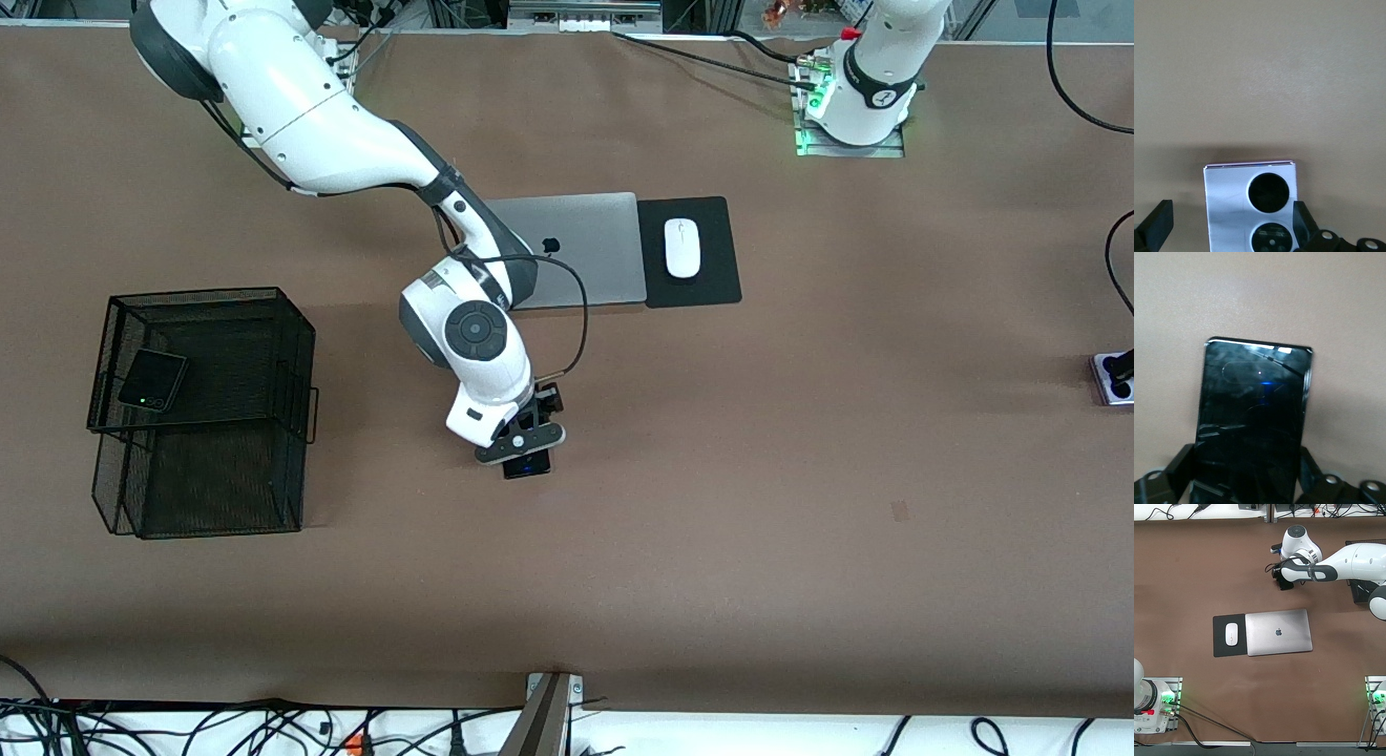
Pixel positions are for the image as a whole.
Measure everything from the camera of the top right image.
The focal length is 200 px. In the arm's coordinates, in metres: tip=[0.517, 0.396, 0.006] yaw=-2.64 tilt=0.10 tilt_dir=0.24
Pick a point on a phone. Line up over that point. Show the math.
Phone: at (1228, 204)
Where the gripper would land: (1233, 205)
Error right in the image: about -0.004 m
Error up in the image: about 0.002 m
Image right, in the arm's axes = (cos(yaw), sin(yaw)) = (cos(-2.64), sin(-2.64)) = (-0.877, -0.481)
Image up, in the arm's axes = (-sin(yaw), cos(yaw)) = (0.481, -0.877)
Move = error right * image right + error up * image up = -0.004 * (-0.877, -0.481) + 0.002 * (0.481, -0.877) = (0.004, 0.000) m
Target = tip + move = (0.517, 0.396) + (0.004, 0.000) = (0.521, 0.396) m
Distance to move = sqrt(0.004^2 + 0.000^2) = 0.004 m
Lined up before the move (within 0.02 m)? 0.004 < 0.02, so yes
